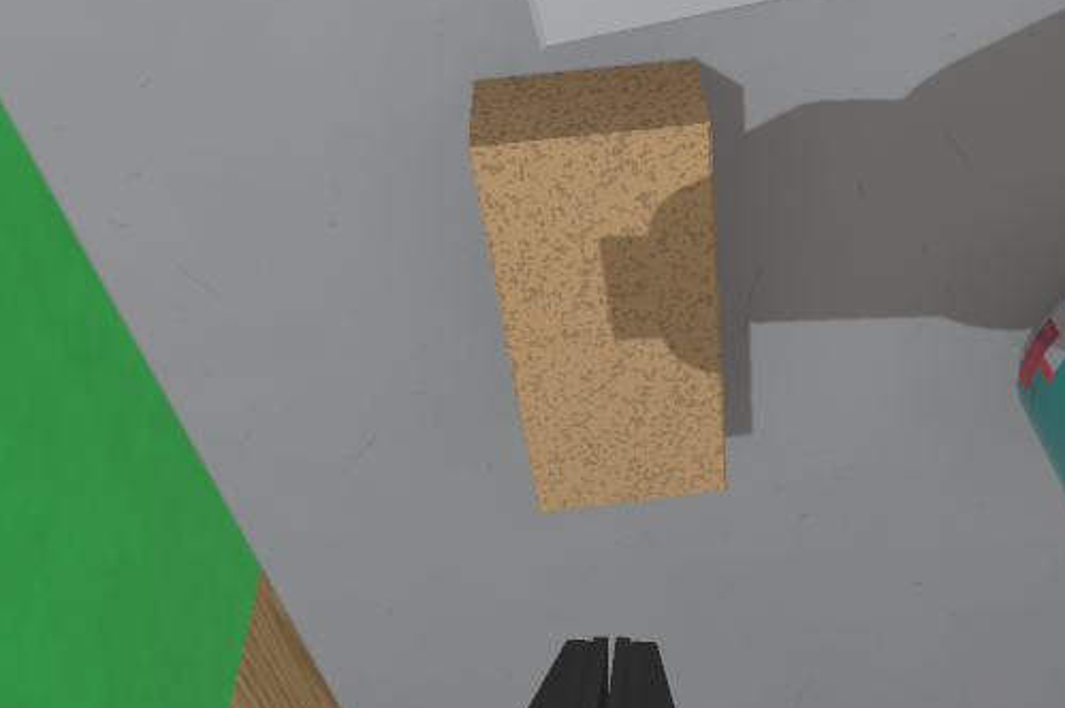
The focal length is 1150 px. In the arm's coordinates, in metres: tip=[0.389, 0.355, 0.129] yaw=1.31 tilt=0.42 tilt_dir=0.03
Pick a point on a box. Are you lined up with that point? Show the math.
Box: at (607, 276)
Going straight down, the gripper lands at: (580, 213)
Offset right in the image: about 0.004 m
Offset up in the image: about -0.016 m
Image right, in the arm's axes = (cos(yaw), sin(yaw)) = (cos(1.31), sin(1.31)) = (0.258, 0.966)
Image up, in the arm's axes = (-sin(yaw), cos(yaw)) = (-0.966, 0.258)
Move = offset right * image right + offset up * image up = 0.004 * (0.258, 0.966) + (-0.016) * (-0.966, 0.258) = (0.016, 0.000) m
Target = tip + move = (0.389, 0.355) + (0.016, 0.000) = (0.405, 0.355) m
Distance to move = sqrt(0.016^2 + 0.000^2) = 0.016 m
Lined up (within 0.02 m)? 0.016 < 0.02, so yes
